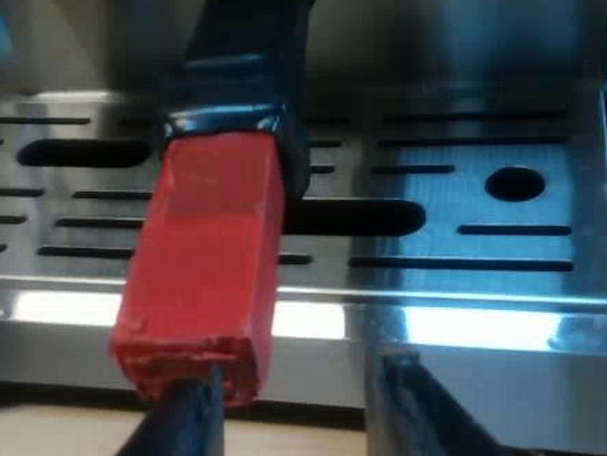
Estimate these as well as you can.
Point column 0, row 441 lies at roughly 30.5 cm from the camera.
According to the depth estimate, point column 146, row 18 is 34.0 cm from the camera.
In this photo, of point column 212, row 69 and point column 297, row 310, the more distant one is point column 297, row 310.
